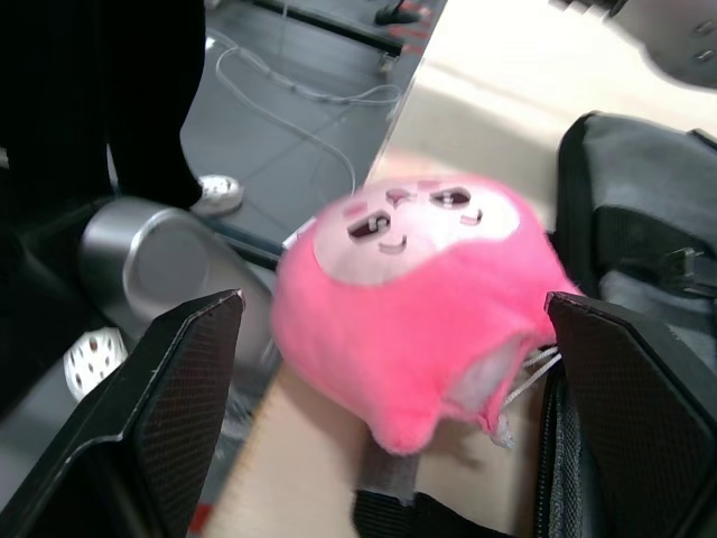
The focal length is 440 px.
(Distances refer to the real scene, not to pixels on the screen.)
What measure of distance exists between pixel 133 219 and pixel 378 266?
25.1 cm

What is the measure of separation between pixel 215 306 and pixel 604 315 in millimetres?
74

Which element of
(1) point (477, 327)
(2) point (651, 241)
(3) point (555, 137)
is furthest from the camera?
(3) point (555, 137)

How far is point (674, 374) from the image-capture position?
0.209 ft

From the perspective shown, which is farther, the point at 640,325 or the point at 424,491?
the point at 424,491

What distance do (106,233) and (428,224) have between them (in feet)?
0.85

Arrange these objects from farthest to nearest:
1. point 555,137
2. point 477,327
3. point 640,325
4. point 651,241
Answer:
point 555,137
point 651,241
point 477,327
point 640,325

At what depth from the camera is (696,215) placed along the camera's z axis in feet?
0.70

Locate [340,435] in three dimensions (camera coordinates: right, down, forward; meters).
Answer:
(-0.005, 0.052, 0.138)

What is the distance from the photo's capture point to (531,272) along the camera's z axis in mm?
133

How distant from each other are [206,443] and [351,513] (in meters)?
0.07

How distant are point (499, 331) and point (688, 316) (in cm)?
10.9

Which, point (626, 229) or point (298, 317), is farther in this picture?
point (626, 229)

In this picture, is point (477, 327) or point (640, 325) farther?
point (477, 327)

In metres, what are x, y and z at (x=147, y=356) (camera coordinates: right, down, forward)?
(-0.033, 0.014, 0.069)

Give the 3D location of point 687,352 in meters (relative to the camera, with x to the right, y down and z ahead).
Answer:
(0.052, 0.013, 0.068)

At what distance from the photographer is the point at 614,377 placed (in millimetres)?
77

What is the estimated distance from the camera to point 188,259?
0.35 metres

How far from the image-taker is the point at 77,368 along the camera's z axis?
2.532 ft

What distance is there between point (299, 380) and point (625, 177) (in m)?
0.19

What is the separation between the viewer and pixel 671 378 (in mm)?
64

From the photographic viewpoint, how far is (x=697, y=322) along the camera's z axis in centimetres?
17.4

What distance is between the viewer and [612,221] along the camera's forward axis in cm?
20.2
